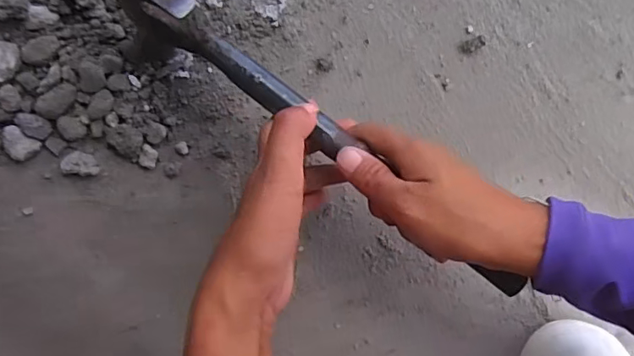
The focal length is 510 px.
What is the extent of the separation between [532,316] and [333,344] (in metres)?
0.172

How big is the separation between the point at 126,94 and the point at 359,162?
0.618ft

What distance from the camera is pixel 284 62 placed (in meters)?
0.396

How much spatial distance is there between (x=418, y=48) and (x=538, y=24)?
0.325 feet

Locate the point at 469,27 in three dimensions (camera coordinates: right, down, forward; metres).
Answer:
(0.122, -0.119, 0.399)

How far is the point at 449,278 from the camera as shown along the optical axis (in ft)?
1.361

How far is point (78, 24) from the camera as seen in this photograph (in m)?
0.388

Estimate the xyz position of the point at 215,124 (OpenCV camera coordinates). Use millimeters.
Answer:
(-77, -41, 399)

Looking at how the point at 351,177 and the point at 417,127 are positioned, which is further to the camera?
the point at 417,127

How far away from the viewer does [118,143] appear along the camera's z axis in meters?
0.381

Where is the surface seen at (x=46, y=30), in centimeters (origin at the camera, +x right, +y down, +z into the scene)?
(-19.2, -10.5, 38.1)

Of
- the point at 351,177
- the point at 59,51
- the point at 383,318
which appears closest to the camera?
the point at 351,177

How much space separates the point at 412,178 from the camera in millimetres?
293

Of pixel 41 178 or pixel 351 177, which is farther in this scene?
pixel 41 178

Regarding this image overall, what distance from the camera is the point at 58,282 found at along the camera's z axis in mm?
398

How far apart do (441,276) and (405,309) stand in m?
0.041

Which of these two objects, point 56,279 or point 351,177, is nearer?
point 351,177

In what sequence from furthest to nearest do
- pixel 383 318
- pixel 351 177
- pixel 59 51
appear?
1. pixel 383 318
2. pixel 59 51
3. pixel 351 177

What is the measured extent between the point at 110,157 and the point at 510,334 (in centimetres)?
35.6

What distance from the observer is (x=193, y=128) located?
0.397 m

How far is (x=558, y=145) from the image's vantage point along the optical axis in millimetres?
409

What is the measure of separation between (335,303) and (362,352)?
0.049 meters

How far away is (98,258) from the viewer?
399 millimetres
